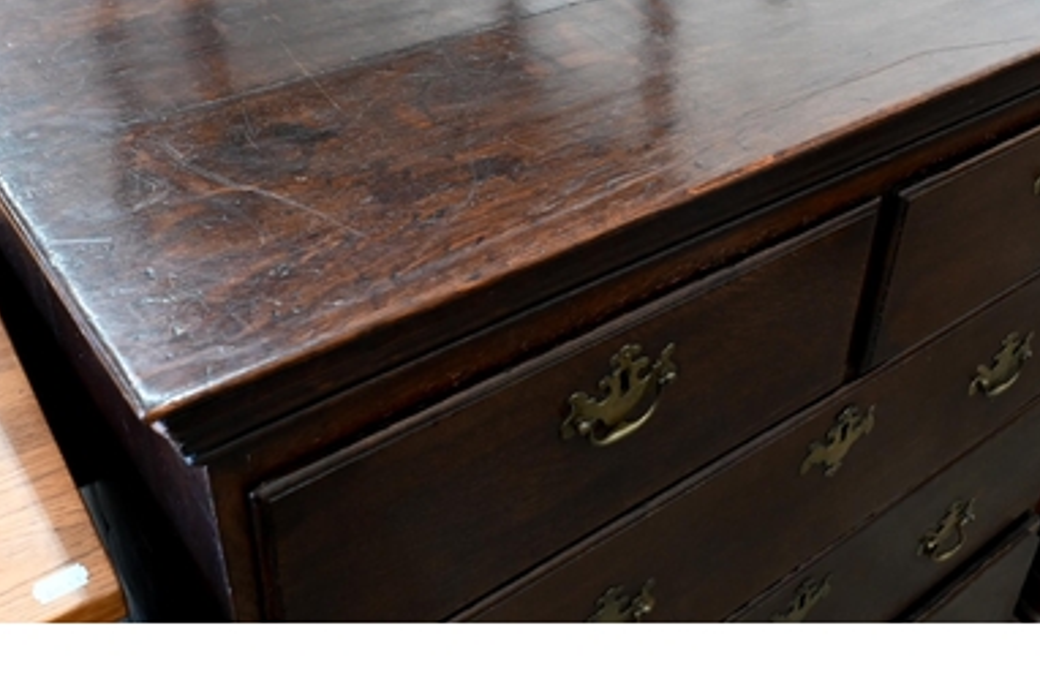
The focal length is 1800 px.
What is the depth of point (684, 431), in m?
1.318
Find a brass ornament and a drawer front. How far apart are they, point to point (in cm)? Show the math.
Brass ornament: at (619, 398), depth ≈ 124.8 cm
Drawer front: at (837, 461), depth ≈ 149.4 cm
Offset in the image plane ≈ 20.1 cm
Depth offset = 149.4 − 124.8 = 24.6 cm
Straight-line distance = √(offset in the image plane² + depth offset²) = √(20.1² + 24.6²) = 31.8 cm
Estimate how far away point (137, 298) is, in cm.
106.7
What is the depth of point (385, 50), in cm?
127.9
